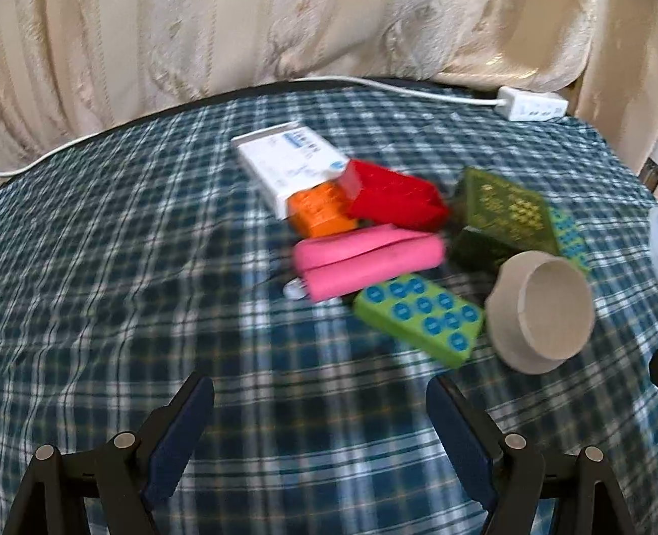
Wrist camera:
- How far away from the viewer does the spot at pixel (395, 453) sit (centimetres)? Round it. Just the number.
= 11
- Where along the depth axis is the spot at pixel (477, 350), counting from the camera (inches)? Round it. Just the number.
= 6
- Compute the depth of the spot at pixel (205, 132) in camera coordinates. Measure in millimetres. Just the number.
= 299
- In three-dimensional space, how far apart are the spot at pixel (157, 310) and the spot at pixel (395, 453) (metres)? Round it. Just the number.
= 0.14
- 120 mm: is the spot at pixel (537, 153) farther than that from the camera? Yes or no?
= Yes.
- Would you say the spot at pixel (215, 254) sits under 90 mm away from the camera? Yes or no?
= No.
